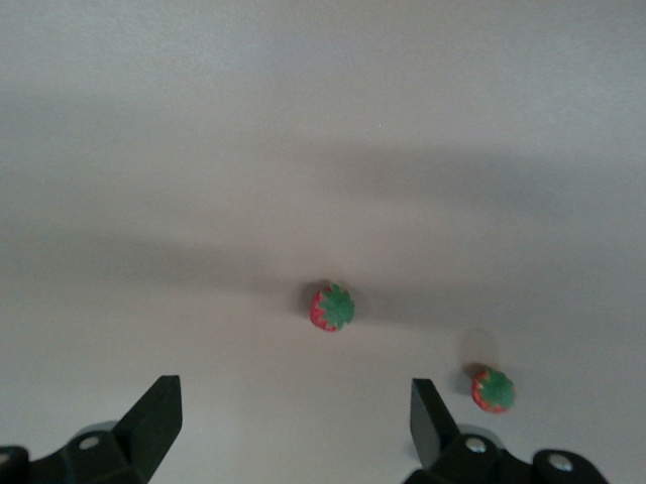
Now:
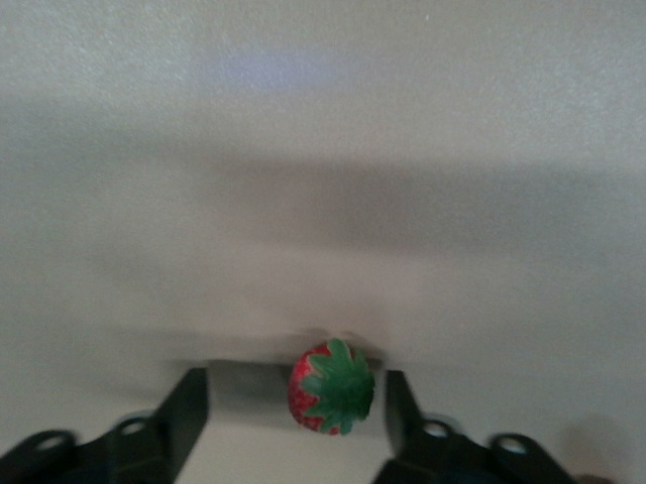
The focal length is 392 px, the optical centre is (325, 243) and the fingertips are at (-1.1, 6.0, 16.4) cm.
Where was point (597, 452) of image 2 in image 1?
[479, 348]
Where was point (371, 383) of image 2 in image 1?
[353, 307]
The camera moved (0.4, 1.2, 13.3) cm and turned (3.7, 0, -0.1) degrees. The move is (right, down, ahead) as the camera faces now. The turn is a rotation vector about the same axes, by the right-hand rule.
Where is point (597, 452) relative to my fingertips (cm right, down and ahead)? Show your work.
In image 1: (479, 348)
Lens distortion: small
With the camera's turn undone = (479, 348) rotated by (-3.7, 0, 0.1) degrees = (482, 376)
Shift in x = 482 - 597 = -115 px
Pixels from centre = 482 - 325 = 157 px
Depth = (focal length * move right - pixels from centre * move ahead) / shift = (392 * 0.4 - 157 * 13.3) / (-115) = (156.8 - 2088.1) / (-115) = -1931.3 / (-115) = 16.8 cm
Right of the camera: about 11.8 cm
Down from the camera: about 9.1 cm
From the fingertips = (right, down, depth) - fingertips = (11.8, 9.1, 16.8) - (-1.1, 6.0, 16.4) = (12.9, 3.1, 0.4) cm
Would the fingertips close on that exact spot? no
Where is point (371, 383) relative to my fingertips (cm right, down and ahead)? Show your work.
In image 1: (353, 307)
Lens distortion: small
With the camera's turn undone = (353, 307) rotated by (-3.7, 0, 0.1) degrees = (353, 333)
Shift in y = 333 - 383 = -50 px
Pixels from centre = 333 - 243 = 90 px
Depth = (focal length * move down - pixels from centre * move ahead) / shift = (392 * 1.2 - 90 * 13.3) / (-50) = (470.4 - 1197) / (-50) = -726.6 / (-50) = 14.5 cm
Right of the camera = (x - centre x) * depth / focal length = (371 - 325) * 14.5 / 392 = 1.7 cm
Down from the camera = (y - centre y) * depth / focal length = (383 - 243) * 14.5 / 392 = 5.2 cm
From the fingertips = (right, down, depth) - fingertips = (1.7, 5.2, 14.5) - (-1.1, 6.0, 16.4) = (2.8, -0.8, -1.9) cm
Would the fingertips close on that exact spot? maybe
